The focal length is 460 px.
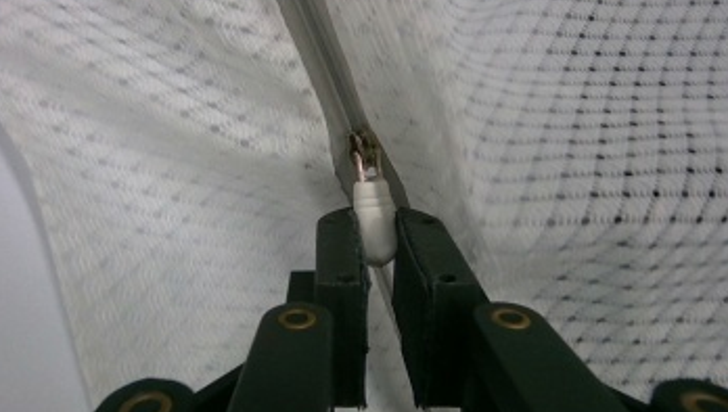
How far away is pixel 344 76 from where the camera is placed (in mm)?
107

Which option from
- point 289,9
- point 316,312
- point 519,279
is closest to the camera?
point 316,312

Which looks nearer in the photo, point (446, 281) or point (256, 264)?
point (446, 281)

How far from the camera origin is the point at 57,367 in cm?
10.5

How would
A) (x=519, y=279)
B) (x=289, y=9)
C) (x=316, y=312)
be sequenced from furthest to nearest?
(x=519, y=279), (x=289, y=9), (x=316, y=312)

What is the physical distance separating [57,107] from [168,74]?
0.138ft

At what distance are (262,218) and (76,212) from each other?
0.174 feet

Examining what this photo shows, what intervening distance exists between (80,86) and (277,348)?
0.11 metres

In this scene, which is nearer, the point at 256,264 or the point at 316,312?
the point at 316,312

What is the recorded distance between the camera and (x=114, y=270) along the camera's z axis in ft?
0.38

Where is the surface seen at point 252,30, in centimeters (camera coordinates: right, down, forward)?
(-2.5, -4.0, 10.2)

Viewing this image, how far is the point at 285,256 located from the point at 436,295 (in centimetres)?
5.1

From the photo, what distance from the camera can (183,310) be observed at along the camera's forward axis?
0.392 ft

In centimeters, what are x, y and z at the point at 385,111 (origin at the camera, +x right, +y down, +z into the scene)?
(0.5, -2.3, 11.2)

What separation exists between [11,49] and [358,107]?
9.9cm

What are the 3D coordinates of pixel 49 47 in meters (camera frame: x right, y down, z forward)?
(-0.089, -0.045, 0.124)

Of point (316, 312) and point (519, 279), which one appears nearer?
point (316, 312)

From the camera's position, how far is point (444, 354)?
73 millimetres

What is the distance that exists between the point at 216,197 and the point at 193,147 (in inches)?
0.51

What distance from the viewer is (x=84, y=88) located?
124 millimetres

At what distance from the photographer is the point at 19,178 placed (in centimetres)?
11.3

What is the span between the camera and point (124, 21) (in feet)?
0.43

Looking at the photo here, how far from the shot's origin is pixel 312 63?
105 mm
